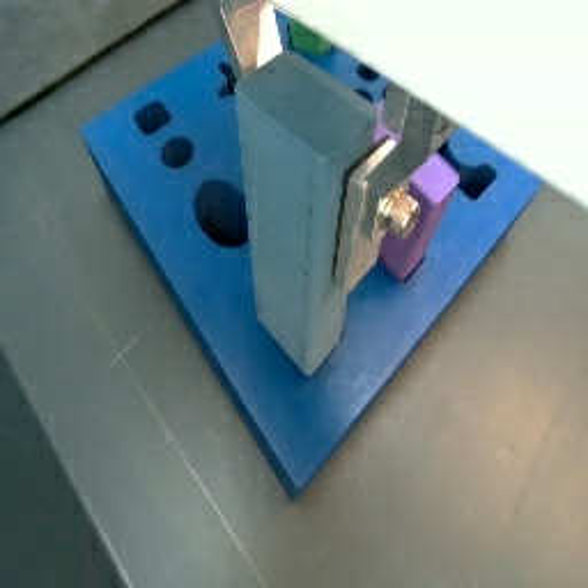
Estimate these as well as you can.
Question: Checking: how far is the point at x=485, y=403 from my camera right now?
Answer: 0.234 meters

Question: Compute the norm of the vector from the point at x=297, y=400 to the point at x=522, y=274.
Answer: 0.203 meters

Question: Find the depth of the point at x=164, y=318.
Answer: 0.250 meters

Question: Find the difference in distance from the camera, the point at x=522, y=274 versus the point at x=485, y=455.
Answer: 0.050 meters

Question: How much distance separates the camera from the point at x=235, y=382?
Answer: 0.183 meters

